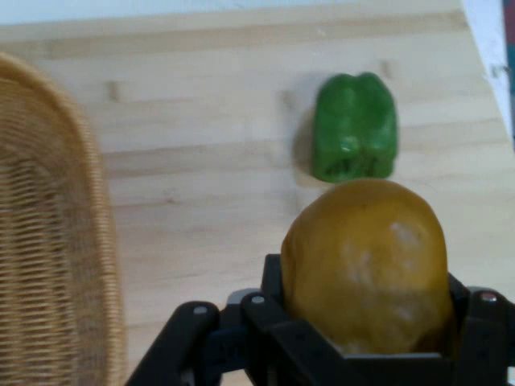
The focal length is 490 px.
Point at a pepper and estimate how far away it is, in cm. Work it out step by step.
Location: (355, 132)
Endpoints: (314, 127), (397, 127)
Apparent size = 397 − 314 = 83 px
Actual size ≈ 6.2 cm
Depth = focal length × actual size ÷ apparent size = 490 × 6.2 ÷ 83 = 36.6 cm
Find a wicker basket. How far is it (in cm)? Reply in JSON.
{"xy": [61, 321], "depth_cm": 34.5}
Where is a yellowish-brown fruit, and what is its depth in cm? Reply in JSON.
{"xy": [364, 255], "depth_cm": 13.9}
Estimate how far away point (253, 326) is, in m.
0.124
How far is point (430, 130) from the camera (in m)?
0.441
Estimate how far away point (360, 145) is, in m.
0.361
